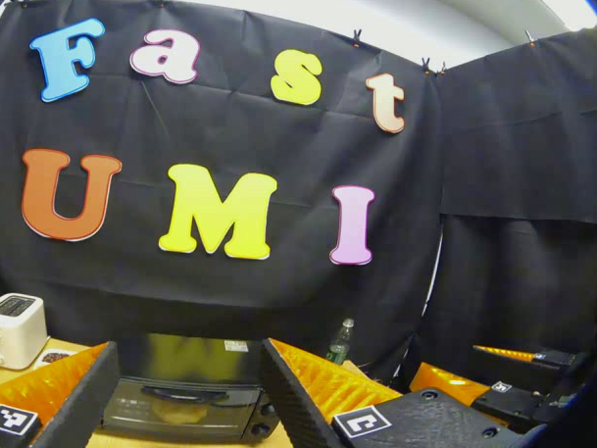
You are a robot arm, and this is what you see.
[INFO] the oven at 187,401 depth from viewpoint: 365 mm
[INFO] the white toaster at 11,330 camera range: 378 mm
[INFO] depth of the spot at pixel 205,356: 490 mm
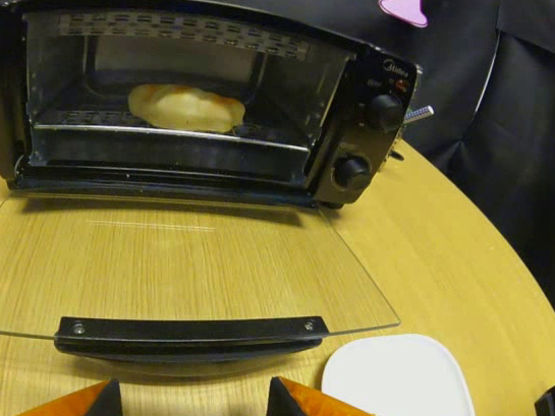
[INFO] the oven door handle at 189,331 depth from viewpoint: 136 mm
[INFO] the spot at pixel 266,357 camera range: 149 mm
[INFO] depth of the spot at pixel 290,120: 280 mm
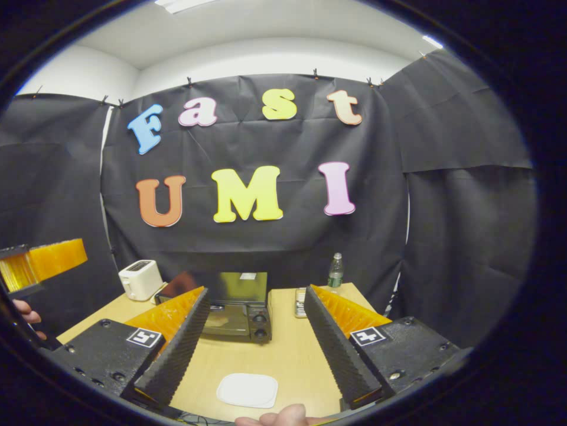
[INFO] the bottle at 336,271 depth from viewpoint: 759 mm
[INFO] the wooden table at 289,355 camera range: 401 mm
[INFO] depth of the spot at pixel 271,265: 962 mm
